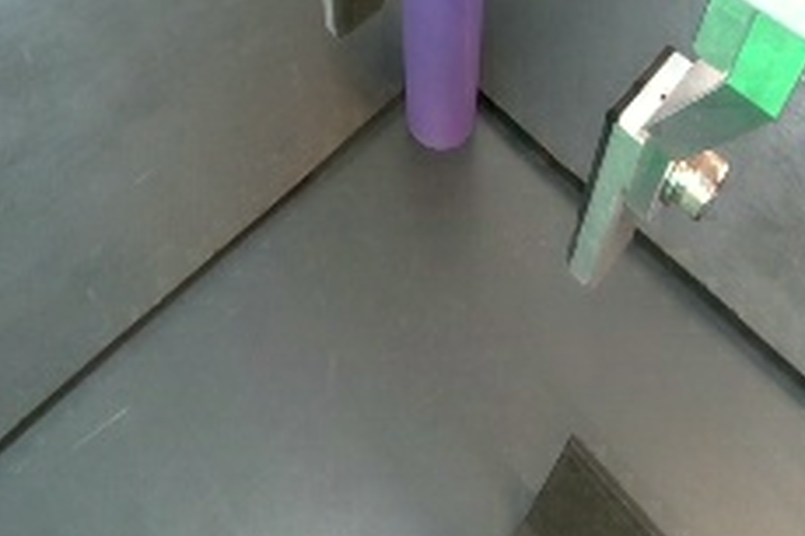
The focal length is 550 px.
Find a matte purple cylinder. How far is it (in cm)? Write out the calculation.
Pixel: (446, 29)
Edges: (404, 35), (481, 35)
Apparent size = 481 - 404 = 77 px
Actual size ≈ 4.6 cm
Depth = focal length × actual size / apparent size = 550 × 4.6 / 77 = 32.9 cm
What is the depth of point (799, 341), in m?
0.292
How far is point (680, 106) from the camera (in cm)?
10.1
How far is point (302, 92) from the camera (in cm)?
35.6
